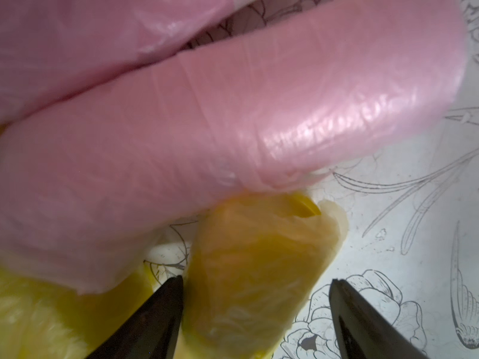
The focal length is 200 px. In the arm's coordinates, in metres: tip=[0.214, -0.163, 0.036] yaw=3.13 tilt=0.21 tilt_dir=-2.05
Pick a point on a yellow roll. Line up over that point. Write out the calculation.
Yellow roll: at (254, 264)
Spot straight below the gripper: (258, 289)
Gap right in the picture: about -0.003 m
Gap up in the picture: about 0.030 m
Picture right, in the arm's axes = (cos(yaw), sin(yaw)) = (cos(3.13), sin(3.13)) = (-1.000, 0.012)
Picture up, in the arm's axes = (-sin(yaw), cos(yaw)) = (-0.012, -1.000)
Move = gap right * picture right + gap up * picture up = -0.003 * (-1.000, 0.012) + 0.030 * (-0.012, -1.000) = (0.003, -0.030) m
Goal = tip + move = (0.214, -0.163) + (0.003, -0.030) = (0.217, -0.193) m
Distance to move = sqrt(0.003^2 + (-0.030)^2) = 0.030 m
Lined up before moving (within 0.02 m)? 0.030 >= 0.02, so no
